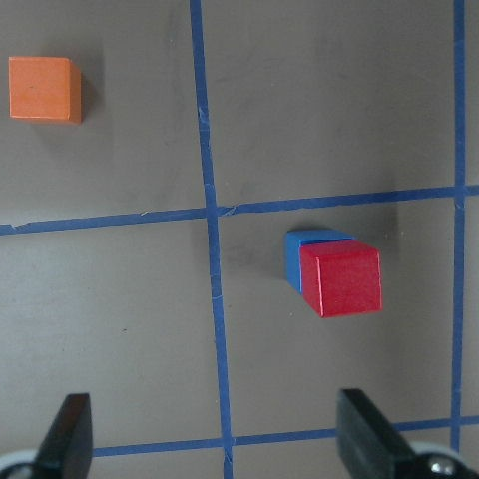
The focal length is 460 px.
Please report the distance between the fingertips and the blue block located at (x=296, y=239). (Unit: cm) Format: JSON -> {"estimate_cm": 27.0}
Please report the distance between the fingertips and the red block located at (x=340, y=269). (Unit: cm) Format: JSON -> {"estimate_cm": 22.4}
